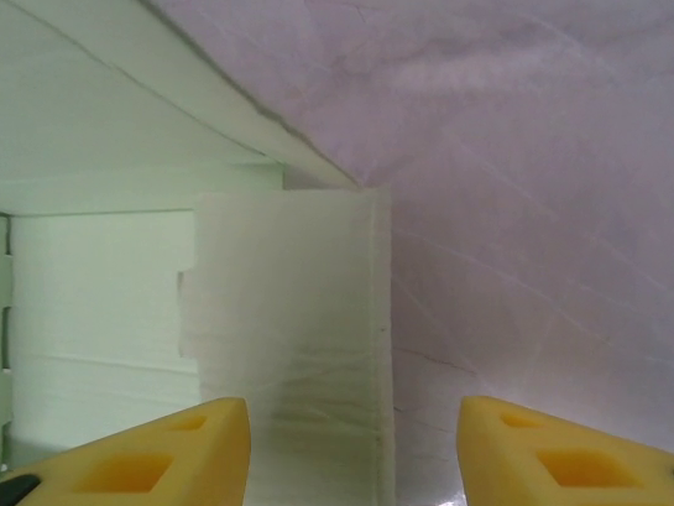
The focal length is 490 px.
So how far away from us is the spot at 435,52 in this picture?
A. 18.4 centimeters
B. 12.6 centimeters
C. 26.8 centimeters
B. 12.6 centimeters
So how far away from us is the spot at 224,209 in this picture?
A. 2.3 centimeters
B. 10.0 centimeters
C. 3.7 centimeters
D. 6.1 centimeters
B. 10.0 centimeters
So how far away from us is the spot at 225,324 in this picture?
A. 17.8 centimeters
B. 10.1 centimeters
B. 10.1 centimeters
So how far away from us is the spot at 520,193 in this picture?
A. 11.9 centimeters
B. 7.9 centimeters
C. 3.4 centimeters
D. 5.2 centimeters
A. 11.9 centimeters
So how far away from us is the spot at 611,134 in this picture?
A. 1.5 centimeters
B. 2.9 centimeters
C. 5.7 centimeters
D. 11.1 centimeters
D. 11.1 centimeters
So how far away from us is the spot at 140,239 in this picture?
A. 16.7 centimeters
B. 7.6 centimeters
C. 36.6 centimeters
A. 16.7 centimeters
